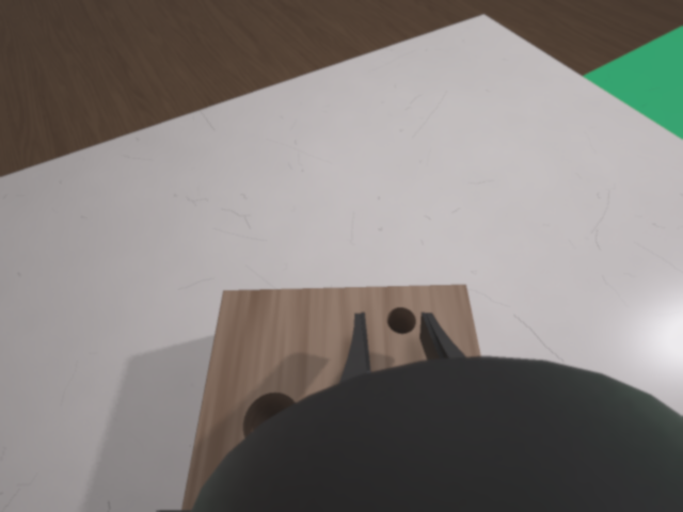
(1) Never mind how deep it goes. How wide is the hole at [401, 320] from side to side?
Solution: Approx. 0.01 m.
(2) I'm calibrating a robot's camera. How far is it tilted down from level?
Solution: Approx. 57 deg.
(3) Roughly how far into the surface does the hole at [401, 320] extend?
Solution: Approx. 0.02 m.
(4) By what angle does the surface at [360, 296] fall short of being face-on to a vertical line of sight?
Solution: Approx. 0 deg.
